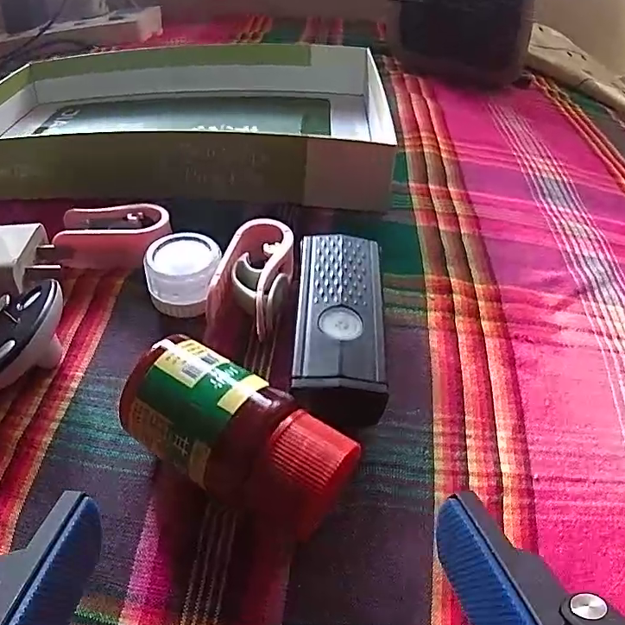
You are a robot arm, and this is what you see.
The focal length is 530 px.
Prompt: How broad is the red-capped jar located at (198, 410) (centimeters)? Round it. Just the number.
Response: 3

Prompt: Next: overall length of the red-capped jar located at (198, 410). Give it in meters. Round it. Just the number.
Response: 0.06

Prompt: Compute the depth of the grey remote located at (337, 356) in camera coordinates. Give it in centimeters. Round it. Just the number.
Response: 15

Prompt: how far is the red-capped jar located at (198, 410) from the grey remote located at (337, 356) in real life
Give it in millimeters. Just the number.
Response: 44

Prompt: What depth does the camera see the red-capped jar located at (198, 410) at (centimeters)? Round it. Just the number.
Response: 12

